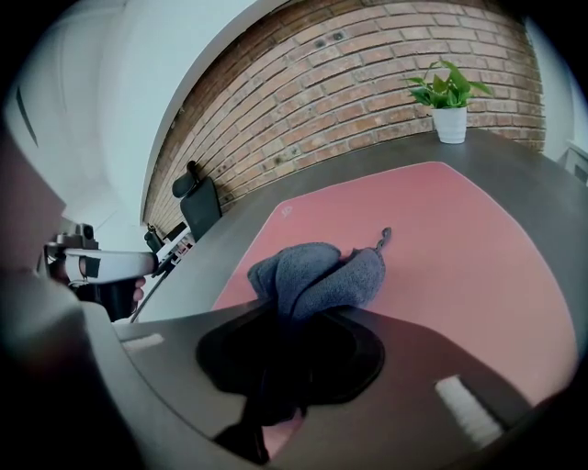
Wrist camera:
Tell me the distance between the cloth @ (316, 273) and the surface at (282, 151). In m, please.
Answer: It's about 0.632 m.
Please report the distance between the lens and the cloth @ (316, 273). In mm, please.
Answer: The cloth @ (316, 273) sits about 95 mm away.
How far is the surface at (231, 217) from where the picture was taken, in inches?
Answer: The camera is 21.7 in from the surface at (231, 217).
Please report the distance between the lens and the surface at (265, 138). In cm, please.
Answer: It's roughly 56.7 cm from the lens.
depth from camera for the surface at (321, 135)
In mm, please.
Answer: The camera is 494 mm from the surface at (321, 135).
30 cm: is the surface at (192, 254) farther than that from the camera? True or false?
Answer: True.
